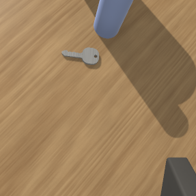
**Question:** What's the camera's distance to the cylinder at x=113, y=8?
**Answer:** Estimated at 21.7 centimetres.

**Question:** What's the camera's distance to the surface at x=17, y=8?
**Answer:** Estimated at 26.3 centimetres.

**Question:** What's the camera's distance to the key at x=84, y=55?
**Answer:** Estimated at 25.9 centimetres.

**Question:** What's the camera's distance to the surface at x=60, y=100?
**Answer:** Estimated at 24.6 centimetres.

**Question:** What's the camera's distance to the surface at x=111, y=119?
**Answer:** Estimated at 25.0 centimetres.

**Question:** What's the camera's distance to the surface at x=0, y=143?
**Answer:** Estimated at 22.5 centimetres.

